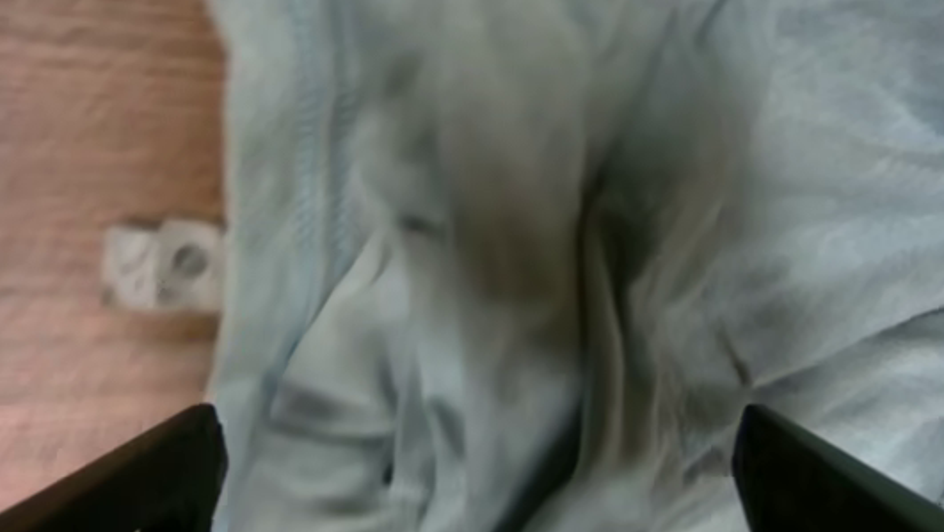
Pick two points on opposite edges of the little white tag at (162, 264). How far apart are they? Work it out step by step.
Actual span ≈ 1.8 cm
Edges: (162, 221), (162, 312)
Span in pixels = 312 - 221 = 91 px
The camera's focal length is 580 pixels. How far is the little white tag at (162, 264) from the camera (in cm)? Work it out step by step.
Depth = focal length * actual span / span in pixels = 580 * 1.8 / 91 = 11.5 cm
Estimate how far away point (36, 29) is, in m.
0.090
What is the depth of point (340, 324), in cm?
11.7
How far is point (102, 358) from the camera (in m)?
0.109
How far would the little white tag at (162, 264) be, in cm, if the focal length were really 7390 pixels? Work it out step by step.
Depth = focal length * actual span / span in pixels = 7390 * 1.8 / 91 = 146.2 cm
